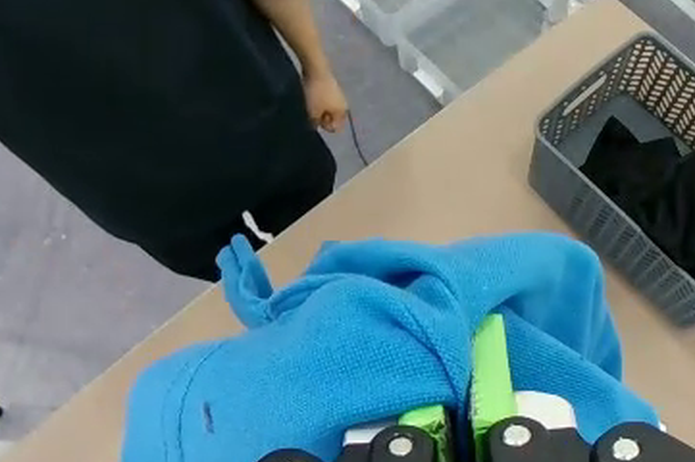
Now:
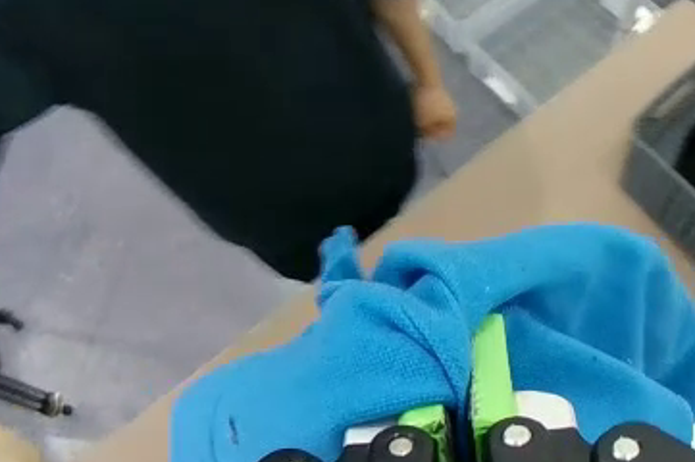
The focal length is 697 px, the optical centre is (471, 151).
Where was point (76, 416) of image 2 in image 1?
[6, 417]
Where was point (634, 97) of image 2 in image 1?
[546, 93]
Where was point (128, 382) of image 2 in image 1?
[58, 381]
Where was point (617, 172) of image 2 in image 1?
[525, 170]
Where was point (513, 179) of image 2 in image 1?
[418, 178]
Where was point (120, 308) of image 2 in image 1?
[49, 307]
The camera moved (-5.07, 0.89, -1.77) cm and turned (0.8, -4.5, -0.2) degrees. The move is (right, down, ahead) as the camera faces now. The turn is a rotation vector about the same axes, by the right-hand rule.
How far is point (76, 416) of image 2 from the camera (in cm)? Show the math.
Match in image 1: (6, 417)
Lens distortion: too large to triangulate
Depth by eye: about 150.1 cm
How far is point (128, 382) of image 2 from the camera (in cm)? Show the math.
Match in image 1: (58, 381)
Lens distortion: too large to triangulate
Depth by eye: about 155.8 cm
